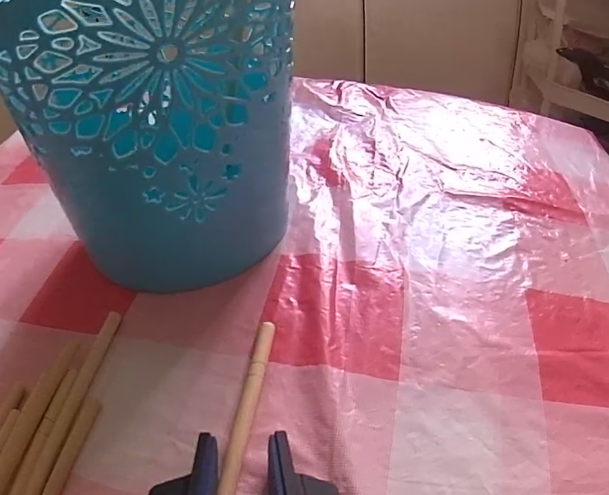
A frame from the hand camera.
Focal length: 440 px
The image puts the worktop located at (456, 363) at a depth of 144 millimeters.
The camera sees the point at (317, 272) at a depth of 180 millimeters.
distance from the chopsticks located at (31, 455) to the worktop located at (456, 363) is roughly 153 millimeters
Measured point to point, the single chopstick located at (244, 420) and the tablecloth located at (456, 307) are 93 millimeters apart.
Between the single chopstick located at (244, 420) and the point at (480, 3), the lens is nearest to the single chopstick located at (244, 420).
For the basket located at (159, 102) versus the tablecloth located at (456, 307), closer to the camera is the basket.
